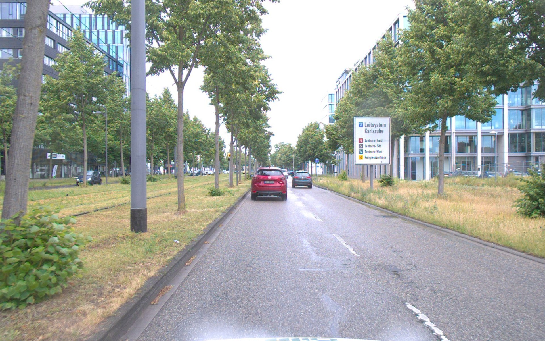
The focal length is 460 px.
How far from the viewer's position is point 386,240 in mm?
10288

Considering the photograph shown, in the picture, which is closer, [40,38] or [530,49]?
[40,38]

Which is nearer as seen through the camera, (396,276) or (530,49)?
(396,276)

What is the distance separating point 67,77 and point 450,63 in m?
24.9

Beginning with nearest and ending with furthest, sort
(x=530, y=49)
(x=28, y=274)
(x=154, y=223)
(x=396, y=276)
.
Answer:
(x=28, y=274) → (x=396, y=276) → (x=154, y=223) → (x=530, y=49)

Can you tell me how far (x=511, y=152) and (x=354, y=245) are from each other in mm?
71417

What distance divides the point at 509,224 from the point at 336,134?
42610 mm

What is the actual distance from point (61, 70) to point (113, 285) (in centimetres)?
3265

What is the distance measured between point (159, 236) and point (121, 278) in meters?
3.89

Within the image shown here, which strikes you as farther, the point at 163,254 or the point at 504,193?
the point at 504,193

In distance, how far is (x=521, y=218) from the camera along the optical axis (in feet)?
43.6

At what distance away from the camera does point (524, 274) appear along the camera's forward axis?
6.85 m

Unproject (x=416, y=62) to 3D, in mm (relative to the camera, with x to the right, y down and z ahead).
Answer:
(7381, -5288, 24230)

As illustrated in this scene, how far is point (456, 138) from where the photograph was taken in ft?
238

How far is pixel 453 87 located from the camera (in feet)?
72.9

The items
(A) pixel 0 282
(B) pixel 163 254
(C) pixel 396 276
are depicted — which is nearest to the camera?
(A) pixel 0 282

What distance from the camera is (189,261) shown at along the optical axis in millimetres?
7593

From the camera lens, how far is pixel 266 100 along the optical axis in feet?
115

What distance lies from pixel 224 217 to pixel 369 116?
18816 millimetres

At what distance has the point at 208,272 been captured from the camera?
6939 mm

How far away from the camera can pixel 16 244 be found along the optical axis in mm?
4673

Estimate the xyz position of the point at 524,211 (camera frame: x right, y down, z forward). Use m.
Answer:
(7.92, 1.34, 14.68)

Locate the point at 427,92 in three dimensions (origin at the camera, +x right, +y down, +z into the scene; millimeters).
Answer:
(8826, -4226, 26899)
